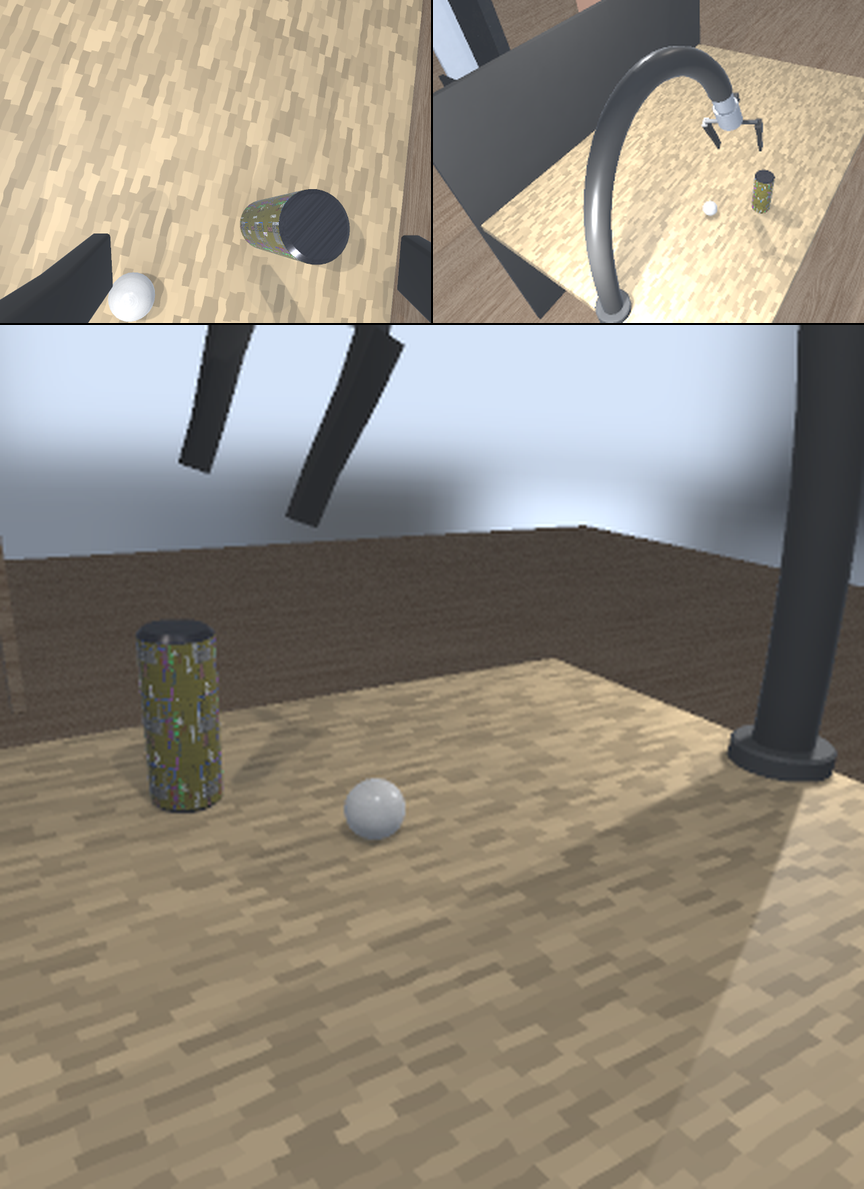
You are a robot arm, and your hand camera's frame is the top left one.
Prompt: Is the ball at (131, 297) more in the foreground than the can at (297, 226)? Write 1 for yes and 0 for no.
Response: 0

Prompt: Give an estimate of the distance between the ball at (131, 297) and the can at (297, 226). Give it in inches.
Response: 6.4

Prompt: What's the straight distance from the point at (212, 165) over to the point at (318, 97) in inches?
Response: 6.3

